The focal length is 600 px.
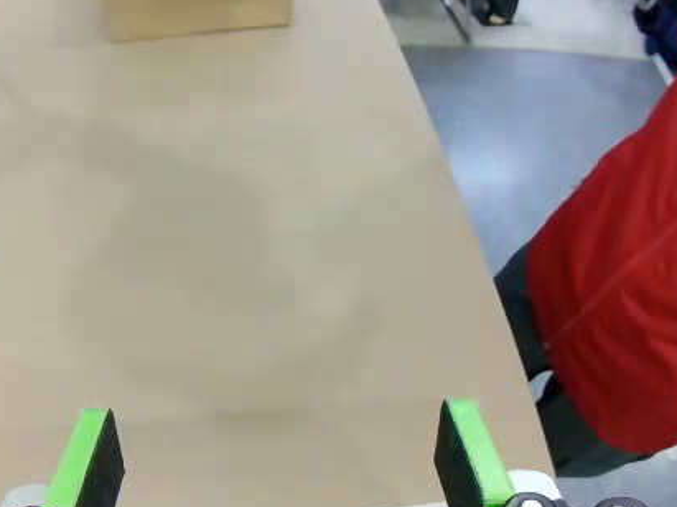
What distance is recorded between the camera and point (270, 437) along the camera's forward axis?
46.8cm

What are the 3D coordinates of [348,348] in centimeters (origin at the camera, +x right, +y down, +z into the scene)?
(0.9, 8.3, 52.3)

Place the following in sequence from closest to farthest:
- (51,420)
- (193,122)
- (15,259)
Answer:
(51,420), (15,259), (193,122)

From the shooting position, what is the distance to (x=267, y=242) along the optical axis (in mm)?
570

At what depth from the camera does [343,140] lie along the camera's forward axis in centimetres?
65.9

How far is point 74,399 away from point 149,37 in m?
0.480

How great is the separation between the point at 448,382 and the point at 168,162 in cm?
35.9

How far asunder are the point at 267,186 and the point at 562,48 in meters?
2.279

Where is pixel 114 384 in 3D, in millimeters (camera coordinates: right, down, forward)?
(-186, 111, 470)

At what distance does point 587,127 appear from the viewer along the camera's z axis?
2164mm

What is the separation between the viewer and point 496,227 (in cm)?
183.3

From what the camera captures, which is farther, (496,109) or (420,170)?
(496,109)

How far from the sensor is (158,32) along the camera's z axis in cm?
71.3

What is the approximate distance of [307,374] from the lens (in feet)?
1.650

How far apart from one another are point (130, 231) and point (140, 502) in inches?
10.23

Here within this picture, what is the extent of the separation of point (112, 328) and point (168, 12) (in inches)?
16.49

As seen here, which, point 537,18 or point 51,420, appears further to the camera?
point 537,18

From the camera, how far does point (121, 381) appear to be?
47.3 centimetres

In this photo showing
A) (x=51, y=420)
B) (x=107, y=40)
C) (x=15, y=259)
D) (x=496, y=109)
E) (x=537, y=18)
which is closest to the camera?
(x=51, y=420)

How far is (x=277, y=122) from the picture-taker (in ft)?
2.169

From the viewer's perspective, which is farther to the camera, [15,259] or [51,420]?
[15,259]

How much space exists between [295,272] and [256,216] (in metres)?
0.074

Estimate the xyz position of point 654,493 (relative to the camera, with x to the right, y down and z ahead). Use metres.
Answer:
(0.884, 0.647, 1.404)
